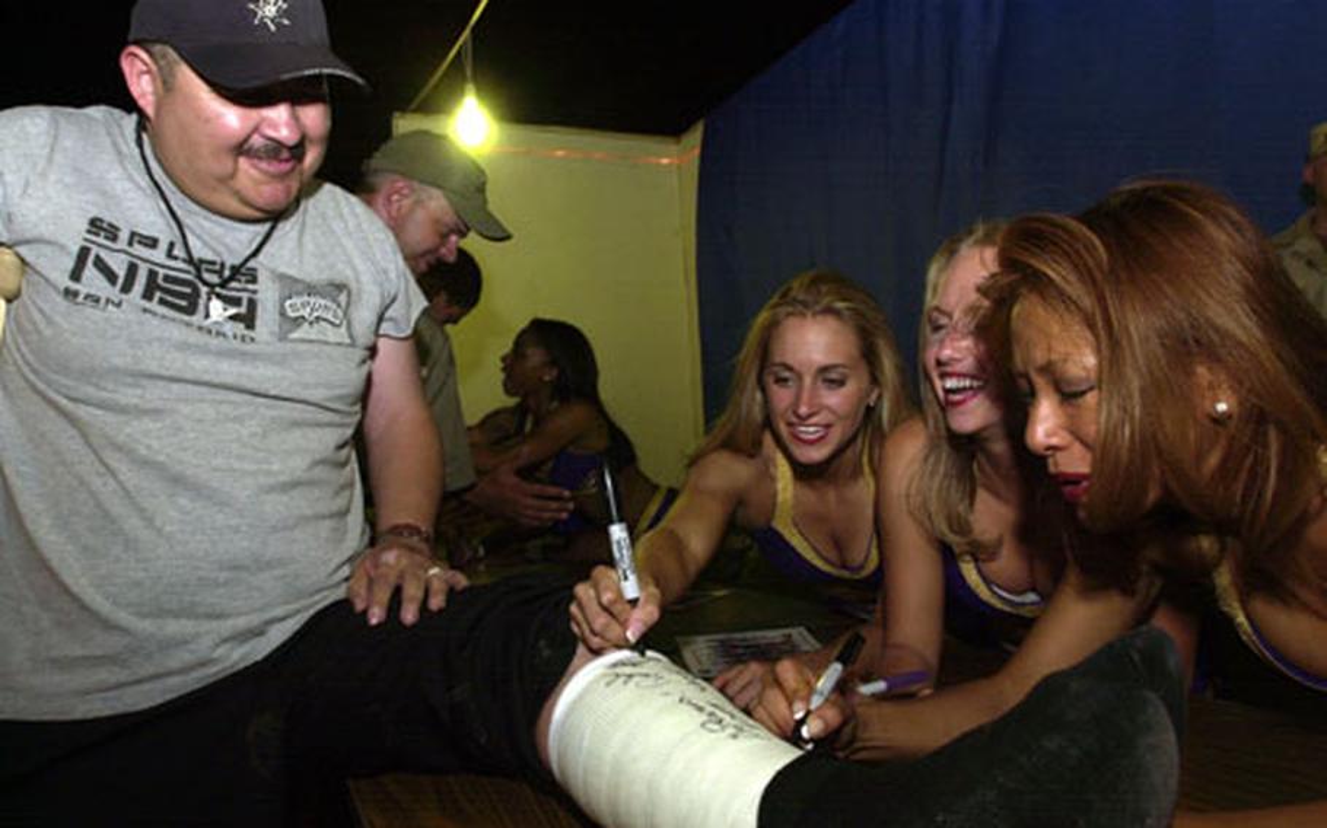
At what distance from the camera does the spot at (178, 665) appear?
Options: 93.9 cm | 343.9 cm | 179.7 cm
93.9 cm
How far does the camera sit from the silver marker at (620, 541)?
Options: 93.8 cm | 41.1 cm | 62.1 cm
93.8 cm
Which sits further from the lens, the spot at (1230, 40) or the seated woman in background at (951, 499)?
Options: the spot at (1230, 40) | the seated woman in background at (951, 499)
the spot at (1230, 40)
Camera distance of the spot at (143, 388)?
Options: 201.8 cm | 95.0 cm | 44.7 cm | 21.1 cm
95.0 cm
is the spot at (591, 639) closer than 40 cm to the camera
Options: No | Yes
No
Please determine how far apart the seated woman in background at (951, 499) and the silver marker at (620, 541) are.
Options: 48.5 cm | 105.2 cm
48.5 cm
